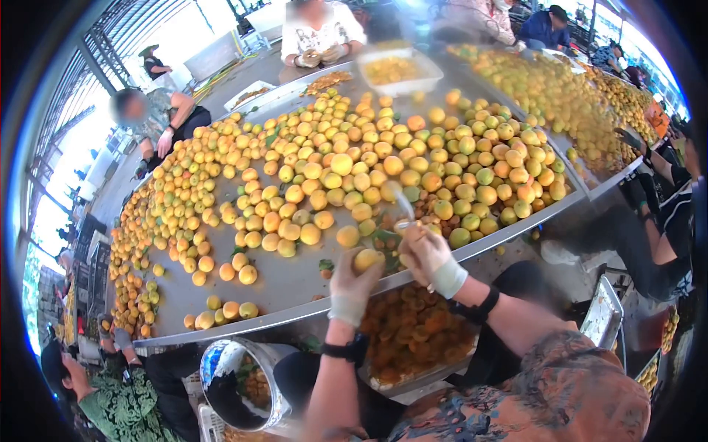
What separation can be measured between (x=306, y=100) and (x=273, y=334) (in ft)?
3.35

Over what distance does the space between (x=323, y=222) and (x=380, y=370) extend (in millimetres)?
455

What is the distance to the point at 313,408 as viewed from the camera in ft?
0.98

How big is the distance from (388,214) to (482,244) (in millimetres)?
229

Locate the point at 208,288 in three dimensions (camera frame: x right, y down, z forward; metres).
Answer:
(-0.471, 0.162, 0.566)

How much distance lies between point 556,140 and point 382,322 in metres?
0.88

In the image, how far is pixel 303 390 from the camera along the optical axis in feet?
1.20

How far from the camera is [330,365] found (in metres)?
0.32

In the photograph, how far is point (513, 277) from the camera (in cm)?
38.9

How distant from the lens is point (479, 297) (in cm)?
30.8

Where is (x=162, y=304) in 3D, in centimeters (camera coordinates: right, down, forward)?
(-89.9, 31.0, 68.5)

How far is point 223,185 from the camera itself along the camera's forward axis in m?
0.75

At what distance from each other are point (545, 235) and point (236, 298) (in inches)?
44.22

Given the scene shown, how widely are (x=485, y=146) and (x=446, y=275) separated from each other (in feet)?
1.33

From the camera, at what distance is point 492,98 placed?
638mm

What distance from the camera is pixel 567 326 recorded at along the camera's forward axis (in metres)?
0.23

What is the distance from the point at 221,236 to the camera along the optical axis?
2.217 ft

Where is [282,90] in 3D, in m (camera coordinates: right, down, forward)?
(-0.412, -0.743, 0.939)
